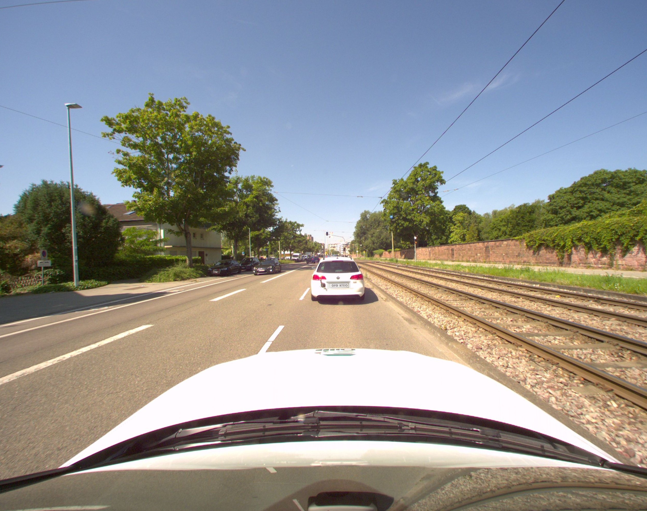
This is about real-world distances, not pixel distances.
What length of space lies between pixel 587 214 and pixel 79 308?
2930 inches

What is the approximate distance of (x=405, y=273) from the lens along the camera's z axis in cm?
1854

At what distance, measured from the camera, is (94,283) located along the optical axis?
1556cm

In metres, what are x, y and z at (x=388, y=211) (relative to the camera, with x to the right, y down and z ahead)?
(11.12, -7.37, 41.98)

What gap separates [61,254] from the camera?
1552cm

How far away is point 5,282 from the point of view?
600 inches

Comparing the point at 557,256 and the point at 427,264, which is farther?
the point at 427,264

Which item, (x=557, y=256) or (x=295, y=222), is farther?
(x=295, y=222)

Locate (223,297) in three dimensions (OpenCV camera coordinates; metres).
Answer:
(-3.59, 1.49, 9.14)

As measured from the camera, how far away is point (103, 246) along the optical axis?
58.0 ft

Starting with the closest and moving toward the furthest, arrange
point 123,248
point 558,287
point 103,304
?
1. point 558,287
2. point 103,304
3. point 123,248

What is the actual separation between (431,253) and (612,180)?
45310 millimetres

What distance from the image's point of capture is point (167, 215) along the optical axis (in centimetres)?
2065

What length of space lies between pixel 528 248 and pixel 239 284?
65.6 feet

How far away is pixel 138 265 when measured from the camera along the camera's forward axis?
21271mm

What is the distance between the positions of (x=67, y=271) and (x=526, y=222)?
101 meters

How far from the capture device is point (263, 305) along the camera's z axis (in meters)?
7.63

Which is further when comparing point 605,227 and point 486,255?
point 486,255

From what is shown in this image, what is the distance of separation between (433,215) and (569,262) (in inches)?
1239

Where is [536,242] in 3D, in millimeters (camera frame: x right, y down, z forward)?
(15154, -879, 17233)

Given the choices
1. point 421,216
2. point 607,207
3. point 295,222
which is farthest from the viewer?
point 295,222

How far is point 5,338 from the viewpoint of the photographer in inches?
225

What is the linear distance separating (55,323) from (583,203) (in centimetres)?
7989
